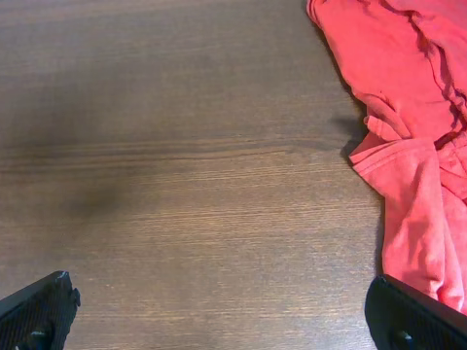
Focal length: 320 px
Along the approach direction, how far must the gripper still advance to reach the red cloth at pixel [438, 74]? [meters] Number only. 0.344
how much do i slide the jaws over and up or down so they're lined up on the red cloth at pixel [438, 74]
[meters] 0.275 to the right, 0.022 up
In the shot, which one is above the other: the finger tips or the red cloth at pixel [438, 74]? the red cloth at pixel [438, 74]
